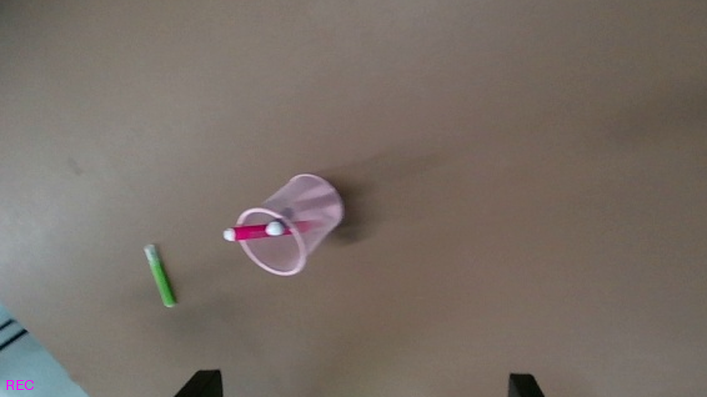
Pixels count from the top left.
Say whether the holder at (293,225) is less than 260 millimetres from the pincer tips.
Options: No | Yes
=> No
